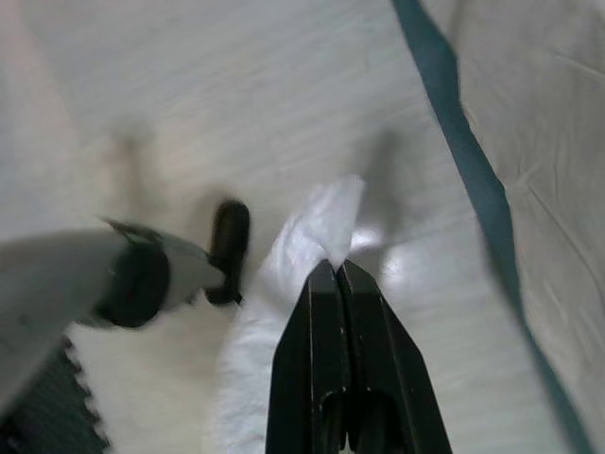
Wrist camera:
Quick one: the crumpled white tissue at <312, 228> or the spot at <308, 346>, which is farther out from the camera?
Answer:
Out of the spot at <308, 346> and the crumpled white tissue at <312, 228>, the one further from the camera is the crumpled white tissue at <312, 228>.
What's the camera's distance to the spot at <199, 111>? Measure in meters.
Answer:
Along the camera's viewing axis, the spot at <199, 111> is 0.719 m out.
Compared with the spot at <28, 174>, is the spot at <258, 185> closer to the camera? (yes/no)
Answer:
Yes.
Camera distance of the spot at <232, 68>? Measure in meters.
Answer:
From the look of it, the spot at <232, 68> is 0.700 m from the camera.
